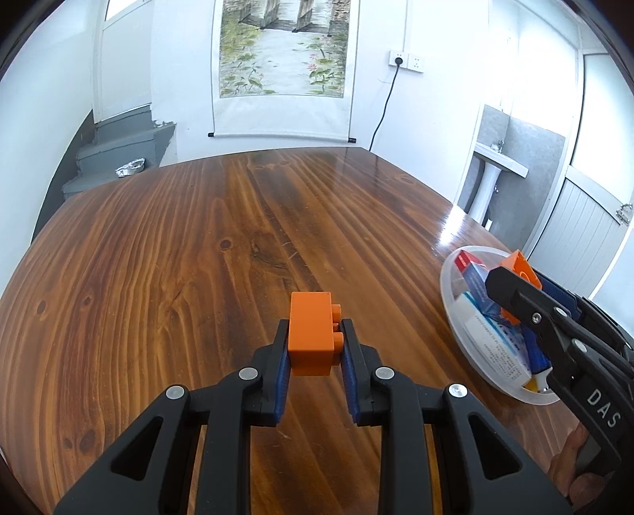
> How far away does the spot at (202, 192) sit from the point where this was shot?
41.0 cm
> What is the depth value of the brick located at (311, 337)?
9.9 cm
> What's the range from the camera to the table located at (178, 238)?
30.1 cm
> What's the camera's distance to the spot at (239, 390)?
6.9 cm
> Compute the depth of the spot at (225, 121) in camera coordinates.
108.2 cm
